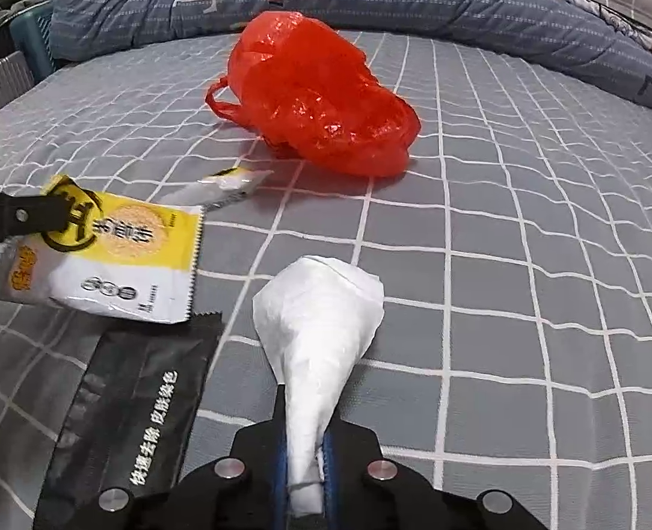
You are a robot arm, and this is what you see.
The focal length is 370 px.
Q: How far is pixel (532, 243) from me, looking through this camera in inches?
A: 7.9 in
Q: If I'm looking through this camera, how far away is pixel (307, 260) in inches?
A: 5.7 in
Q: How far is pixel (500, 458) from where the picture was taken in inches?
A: 4.5 in
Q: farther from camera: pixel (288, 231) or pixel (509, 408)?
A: Pixel (288, 231)
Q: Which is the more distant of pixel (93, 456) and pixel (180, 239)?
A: Pixel (180, 239)
